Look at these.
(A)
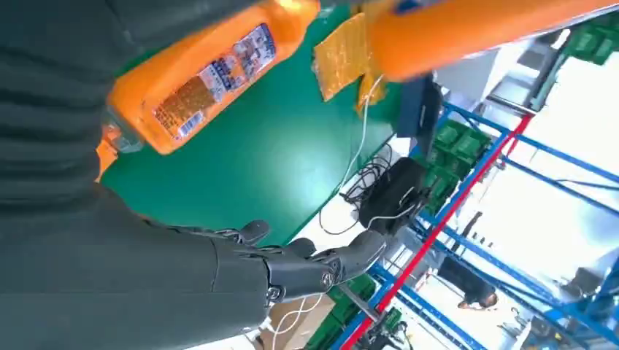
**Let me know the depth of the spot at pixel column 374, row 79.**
About 719 millimetres.

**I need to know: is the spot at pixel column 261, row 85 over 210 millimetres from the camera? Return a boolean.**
True

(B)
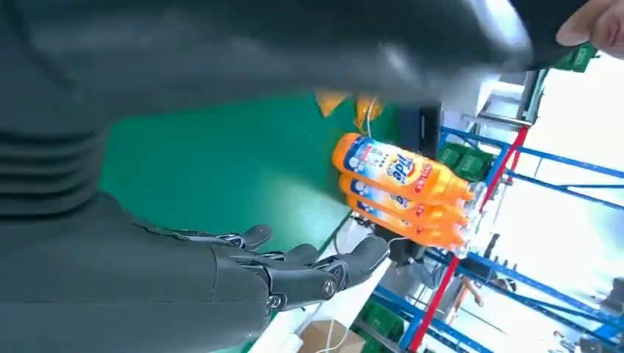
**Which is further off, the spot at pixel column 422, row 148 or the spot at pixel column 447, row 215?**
The spot at pixel column 422, row 148, I'd say.

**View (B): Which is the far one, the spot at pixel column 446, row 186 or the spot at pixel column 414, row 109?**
The spot at pixel column 414, row 109, by depth.

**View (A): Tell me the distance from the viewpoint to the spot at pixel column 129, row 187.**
The spot at pixel column 129, row 187 sits about 445 millimetres away.

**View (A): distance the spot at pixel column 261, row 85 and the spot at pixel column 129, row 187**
About 252 millimetres, straight-line.

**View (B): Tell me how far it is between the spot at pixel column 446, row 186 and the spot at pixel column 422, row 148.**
That's roughly 328 millimetres.

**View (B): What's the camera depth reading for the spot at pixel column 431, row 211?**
I'd say 634 millimetres.

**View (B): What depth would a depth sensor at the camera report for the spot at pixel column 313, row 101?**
It's about 610 millimetres away.

